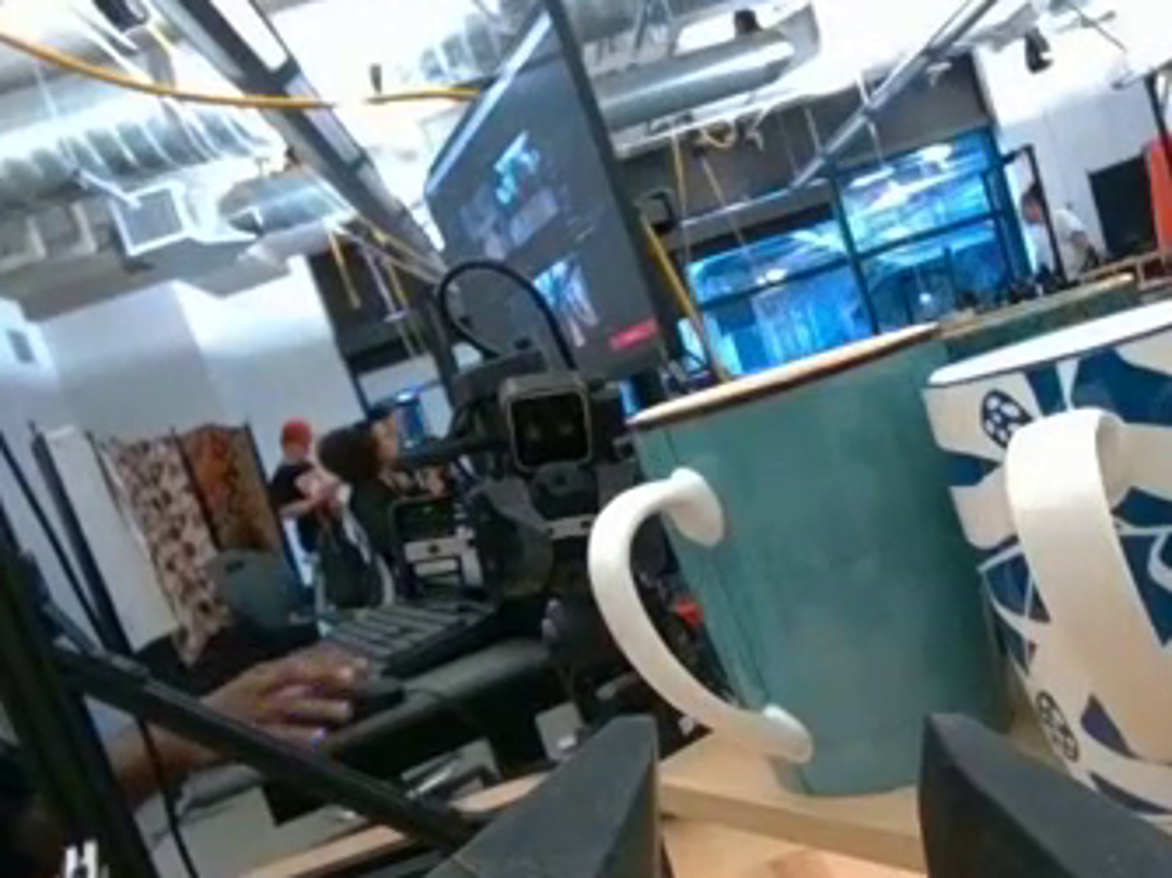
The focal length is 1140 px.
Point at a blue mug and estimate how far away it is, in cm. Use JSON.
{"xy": [792, 491], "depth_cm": 29.6}
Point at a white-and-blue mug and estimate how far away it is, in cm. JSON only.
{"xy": [1110, 428], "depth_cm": 21.8}
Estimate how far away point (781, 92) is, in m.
5.374
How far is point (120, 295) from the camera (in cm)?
485.1
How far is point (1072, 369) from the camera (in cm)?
22.4
